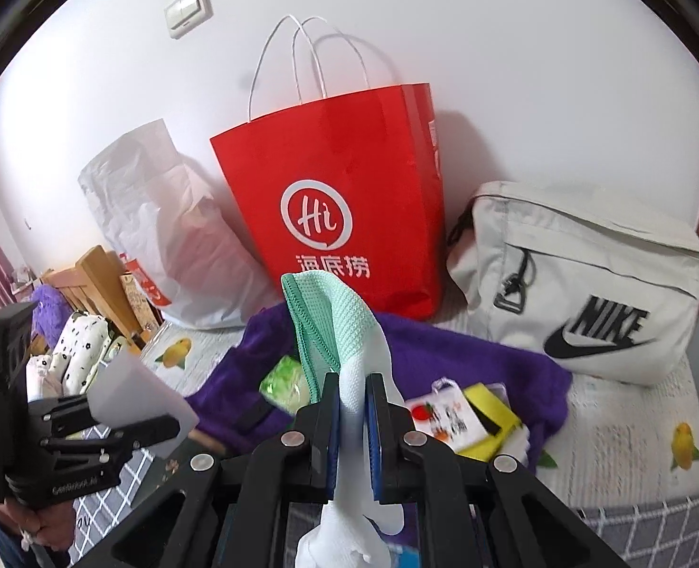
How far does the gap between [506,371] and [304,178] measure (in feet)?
0.922

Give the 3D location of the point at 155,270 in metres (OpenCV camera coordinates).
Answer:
(-0.255, -0.023, 0.324)

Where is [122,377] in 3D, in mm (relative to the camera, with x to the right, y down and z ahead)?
(-145, 56, 137)

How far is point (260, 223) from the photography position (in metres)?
0.343

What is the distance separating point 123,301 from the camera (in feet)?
2.472

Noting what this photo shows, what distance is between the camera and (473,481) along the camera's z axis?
0.058m

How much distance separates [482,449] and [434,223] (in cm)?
22.6

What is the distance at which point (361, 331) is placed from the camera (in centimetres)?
11.5

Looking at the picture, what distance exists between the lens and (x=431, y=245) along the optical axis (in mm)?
296

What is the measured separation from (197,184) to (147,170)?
0.336 feet

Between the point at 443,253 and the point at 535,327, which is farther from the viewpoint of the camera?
the point at 443,253

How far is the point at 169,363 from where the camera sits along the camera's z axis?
39.9 cm

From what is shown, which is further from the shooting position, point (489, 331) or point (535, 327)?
point (489, 331)

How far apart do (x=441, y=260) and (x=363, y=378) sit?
0.260 metres

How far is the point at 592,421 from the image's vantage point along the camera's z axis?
19.7 cm

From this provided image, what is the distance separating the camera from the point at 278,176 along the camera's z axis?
0.941ft

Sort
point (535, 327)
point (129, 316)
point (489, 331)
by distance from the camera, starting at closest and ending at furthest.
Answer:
point (535, 327) → point (489, 331) → point (129, 316)

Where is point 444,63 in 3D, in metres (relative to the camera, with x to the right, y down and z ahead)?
(0.109, -0.262, 0.259)

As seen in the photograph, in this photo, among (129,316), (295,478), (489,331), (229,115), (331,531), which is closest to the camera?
(295,478)

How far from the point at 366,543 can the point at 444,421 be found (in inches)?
5.73

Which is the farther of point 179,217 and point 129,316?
point 129,316

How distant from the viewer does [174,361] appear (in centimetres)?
40.2

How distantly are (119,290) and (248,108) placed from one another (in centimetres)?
76.4
